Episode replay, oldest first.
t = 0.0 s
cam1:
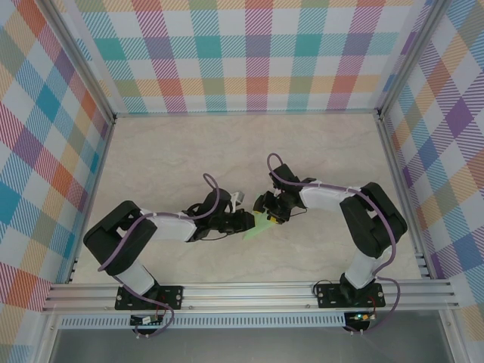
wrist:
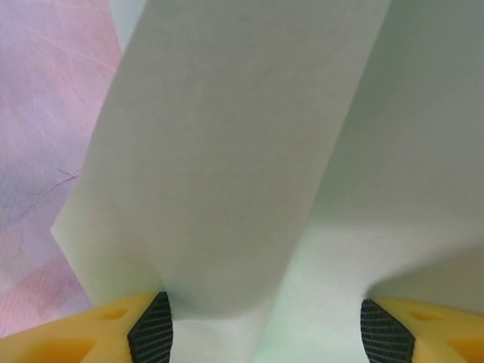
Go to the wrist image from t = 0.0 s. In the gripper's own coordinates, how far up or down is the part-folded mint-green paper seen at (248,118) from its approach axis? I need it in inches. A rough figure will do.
Up by 2 inches

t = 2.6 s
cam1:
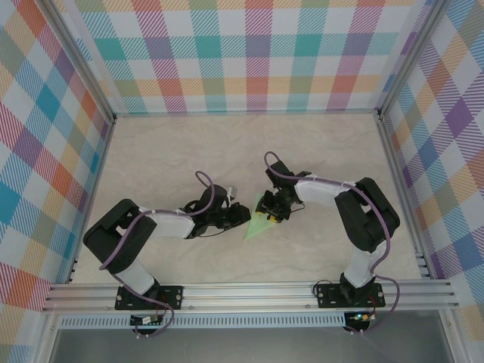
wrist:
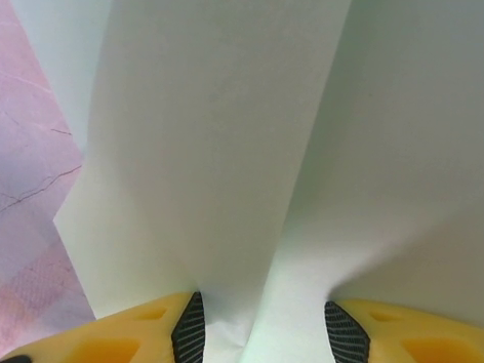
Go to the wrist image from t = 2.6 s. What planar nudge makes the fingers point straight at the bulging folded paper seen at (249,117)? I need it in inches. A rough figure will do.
Left by 0 inches; up by 2 inches

